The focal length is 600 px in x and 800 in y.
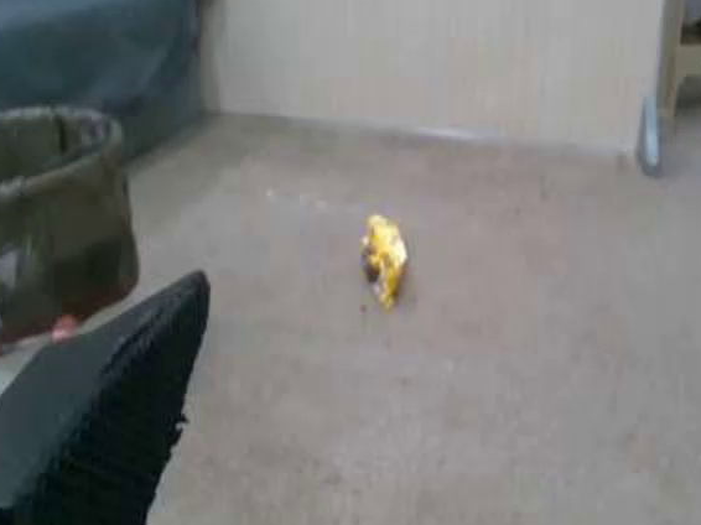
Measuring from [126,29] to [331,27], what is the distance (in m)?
0.51

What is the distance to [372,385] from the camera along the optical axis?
808 millimetres

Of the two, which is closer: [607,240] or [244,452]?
[244,452]

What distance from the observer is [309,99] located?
178.2cm

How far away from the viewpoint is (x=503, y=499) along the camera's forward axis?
2.069ft

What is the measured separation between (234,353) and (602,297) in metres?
0.58

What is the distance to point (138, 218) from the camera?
1.29 meters

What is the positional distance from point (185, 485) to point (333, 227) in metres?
0.60

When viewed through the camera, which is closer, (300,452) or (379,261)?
(300,452)

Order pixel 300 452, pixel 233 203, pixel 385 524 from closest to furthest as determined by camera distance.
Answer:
1. pixel 385 524
2. pixel 300 452
3. pixel 233 203

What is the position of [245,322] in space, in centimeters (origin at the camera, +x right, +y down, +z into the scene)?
(-15.7, 7.0, 95.1)

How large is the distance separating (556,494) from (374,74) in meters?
1.21

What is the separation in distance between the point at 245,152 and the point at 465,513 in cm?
112.1

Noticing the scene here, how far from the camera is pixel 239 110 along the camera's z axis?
1871mm

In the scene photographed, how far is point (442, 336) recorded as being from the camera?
888mm

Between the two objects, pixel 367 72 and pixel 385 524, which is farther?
pixel 367 72

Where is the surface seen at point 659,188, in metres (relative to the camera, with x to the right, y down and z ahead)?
(0.691, -0.125, 1.292)

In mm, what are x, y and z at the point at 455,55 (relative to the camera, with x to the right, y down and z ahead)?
(276, -407, 1582)

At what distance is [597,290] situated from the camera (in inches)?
37.83

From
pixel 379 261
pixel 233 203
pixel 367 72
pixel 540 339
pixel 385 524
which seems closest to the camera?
pixel 385 524

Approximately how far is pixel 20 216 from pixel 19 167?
0.720ft

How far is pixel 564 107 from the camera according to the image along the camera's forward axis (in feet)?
5.01

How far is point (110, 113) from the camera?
1436 millimetres
